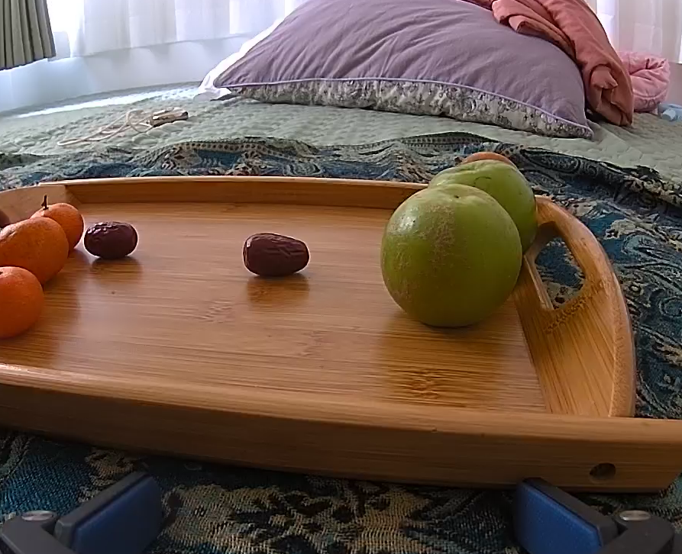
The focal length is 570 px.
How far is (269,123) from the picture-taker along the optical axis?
0.807 meters

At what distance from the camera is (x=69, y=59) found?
66.24 inches

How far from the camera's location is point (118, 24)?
162.7 centimetres

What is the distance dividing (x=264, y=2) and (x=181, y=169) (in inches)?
51.14

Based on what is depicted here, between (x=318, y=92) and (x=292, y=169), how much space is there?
20.87 inches

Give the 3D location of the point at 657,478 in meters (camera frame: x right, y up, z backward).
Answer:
(0.095, -0.058, -0.143)

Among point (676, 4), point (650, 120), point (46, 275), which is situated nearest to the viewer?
point (46, 275)

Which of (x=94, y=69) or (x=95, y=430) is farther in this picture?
(x=94, y=69)

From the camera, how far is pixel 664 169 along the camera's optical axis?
1.958 ft

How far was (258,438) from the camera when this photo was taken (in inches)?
6.10

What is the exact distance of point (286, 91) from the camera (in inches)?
39.75

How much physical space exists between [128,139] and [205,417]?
69.6cm

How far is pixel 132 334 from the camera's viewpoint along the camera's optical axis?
8.96 inches

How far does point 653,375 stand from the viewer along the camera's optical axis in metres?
0.206

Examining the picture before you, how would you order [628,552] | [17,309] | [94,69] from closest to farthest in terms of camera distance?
1. [628,552]
2. [17,309]
3. [94,69]

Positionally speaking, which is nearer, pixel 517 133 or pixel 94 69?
pixel 517 133

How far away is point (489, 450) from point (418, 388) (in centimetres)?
5.0

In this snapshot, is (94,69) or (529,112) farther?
(94,69)

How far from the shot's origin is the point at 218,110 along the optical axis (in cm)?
98.8

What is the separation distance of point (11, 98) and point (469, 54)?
1.606m

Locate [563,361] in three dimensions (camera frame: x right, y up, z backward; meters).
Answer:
(0.081, -0.029, -0.194)

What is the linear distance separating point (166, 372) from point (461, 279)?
0.116 m

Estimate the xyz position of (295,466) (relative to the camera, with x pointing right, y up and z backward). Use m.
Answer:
(-0.013, -0.055, -0.158)
